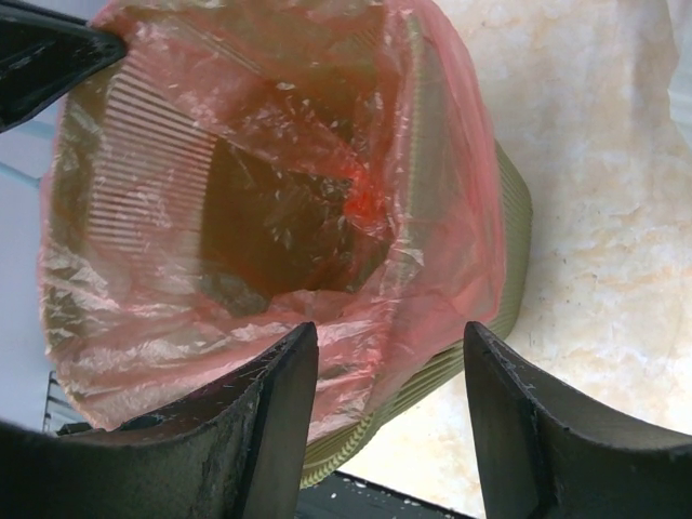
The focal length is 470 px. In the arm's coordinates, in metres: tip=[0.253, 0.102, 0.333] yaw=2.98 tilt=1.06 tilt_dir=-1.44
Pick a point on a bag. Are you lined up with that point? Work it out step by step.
Bag: pixel (273, 188)
Spot straight below the gripper: (436, 325)
Offset right in the image ≈ -0.189 m
Offset up in the image ≈ 0.107 m
Image right, in the arm's axes = (cos(yaw), sin(yaw)) = (cos(2.98), sin(2.98)) = (-0.987, 0.161)
Image up, in the arm's axes = (-sin(yaw), cos(yaw)) = (-0.161, -0.987)
Move = offset right × image right + offset up × image up = -0.189 × (-0.987, 0.161) + 0.107 × (-0.161, -0.987) = (0.169, -0.136) m
New position = tip + move = (0.253, 0.102) + (0.169, -0.136) = (0.422, -0.034) m
Distance to move = √(0.169² + (-0.136)²) = 0.217 m
Lined up (within 0.02 m)? 0.217 ≥ 0.02, so no
